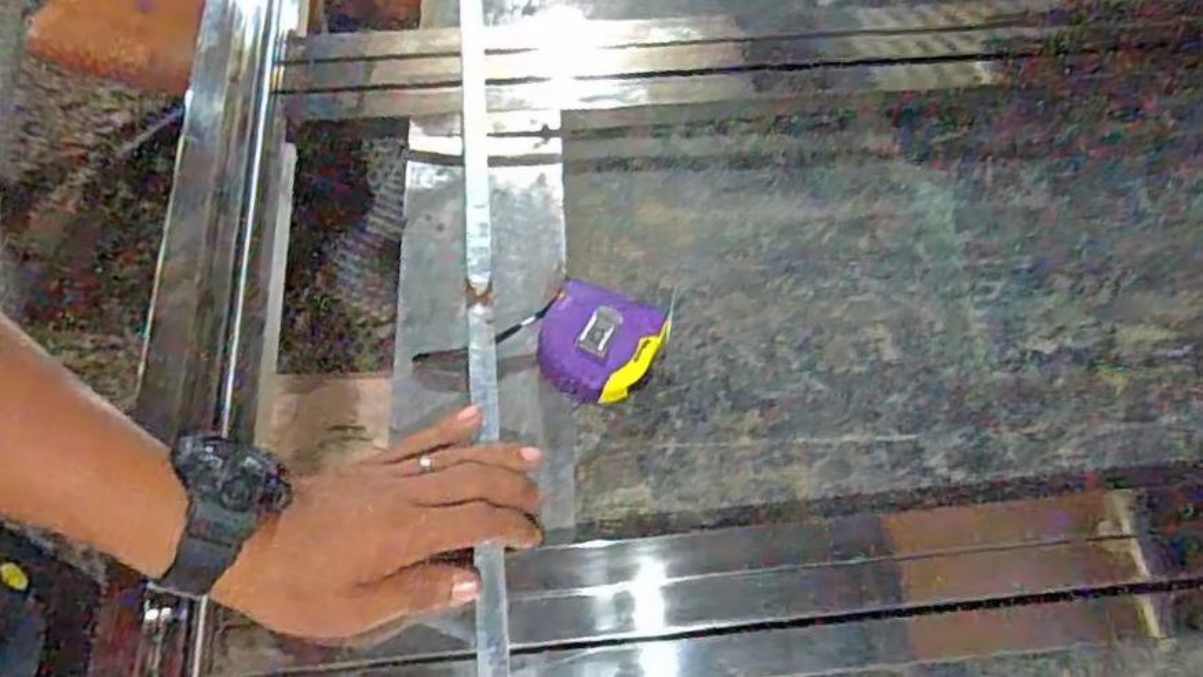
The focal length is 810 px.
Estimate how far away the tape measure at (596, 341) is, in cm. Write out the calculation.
Opposite edges: (538, 321), (654, 359)
Real size ~ 7.6 cm
Apparent size = sqrt((654 - 538)**2 + (359 - 321)**2) = 122 px
Distance = focal length * real size / apparent size = 810 * 7.6 / 122 = 50.5 cm
